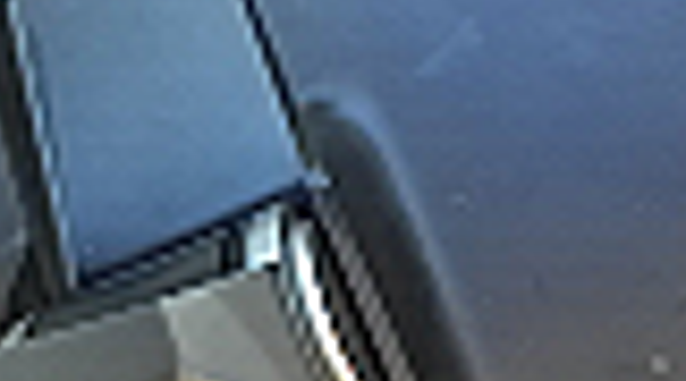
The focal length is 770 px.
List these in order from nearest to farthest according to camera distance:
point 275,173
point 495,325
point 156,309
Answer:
point 156,309
point 495,325
point 275,173

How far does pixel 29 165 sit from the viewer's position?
509 millimetres

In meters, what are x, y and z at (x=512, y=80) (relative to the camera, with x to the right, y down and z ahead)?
(0.083, -0.055, 0.400)

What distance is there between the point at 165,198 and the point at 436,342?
200mm

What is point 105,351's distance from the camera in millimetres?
211

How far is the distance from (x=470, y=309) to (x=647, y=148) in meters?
0.111

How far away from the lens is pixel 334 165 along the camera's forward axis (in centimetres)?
40.4

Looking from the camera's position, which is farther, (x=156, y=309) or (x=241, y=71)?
(x=241, y=71)

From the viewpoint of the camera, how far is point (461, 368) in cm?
37.4

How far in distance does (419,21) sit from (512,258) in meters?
0.134

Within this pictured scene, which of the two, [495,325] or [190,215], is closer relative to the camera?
[495,325]

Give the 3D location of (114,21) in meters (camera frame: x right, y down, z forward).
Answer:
(-0.158, -0.117, 0.518)

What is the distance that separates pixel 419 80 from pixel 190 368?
215 millimetres

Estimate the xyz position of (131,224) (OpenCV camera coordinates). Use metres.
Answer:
(-0.138, 0.022, 0.487)

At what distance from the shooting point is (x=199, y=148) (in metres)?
0.473

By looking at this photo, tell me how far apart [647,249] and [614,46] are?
99 mm

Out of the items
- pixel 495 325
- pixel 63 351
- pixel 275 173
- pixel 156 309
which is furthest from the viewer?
pixel 275 173

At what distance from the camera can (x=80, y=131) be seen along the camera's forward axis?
514mm

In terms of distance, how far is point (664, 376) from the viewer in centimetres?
36.3

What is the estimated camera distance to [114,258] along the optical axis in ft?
1.590

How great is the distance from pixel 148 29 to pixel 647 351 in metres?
0.352

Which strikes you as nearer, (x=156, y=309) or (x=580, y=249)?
(x=156, y=309)

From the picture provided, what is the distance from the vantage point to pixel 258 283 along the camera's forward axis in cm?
30.3
